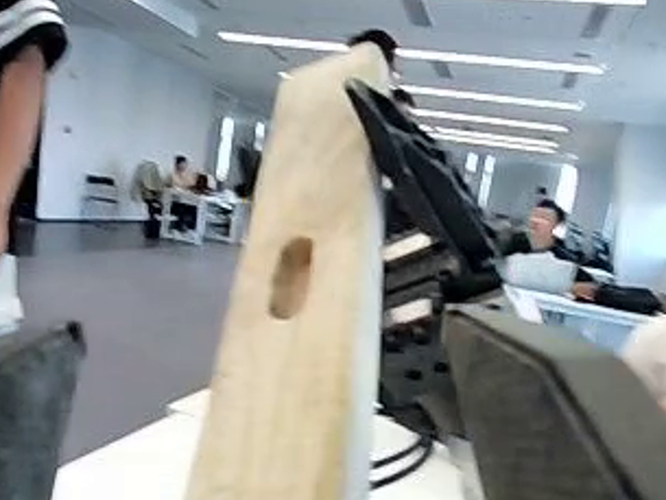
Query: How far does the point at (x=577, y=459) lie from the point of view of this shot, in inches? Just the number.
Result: 2.6
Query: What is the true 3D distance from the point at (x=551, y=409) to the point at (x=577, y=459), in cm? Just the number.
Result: 0.6
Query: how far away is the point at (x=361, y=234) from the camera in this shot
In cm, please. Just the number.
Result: 17.5
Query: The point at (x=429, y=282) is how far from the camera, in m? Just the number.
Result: 0.256
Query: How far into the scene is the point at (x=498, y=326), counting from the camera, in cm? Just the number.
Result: 8.8
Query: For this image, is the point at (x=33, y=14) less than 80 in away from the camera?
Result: yes
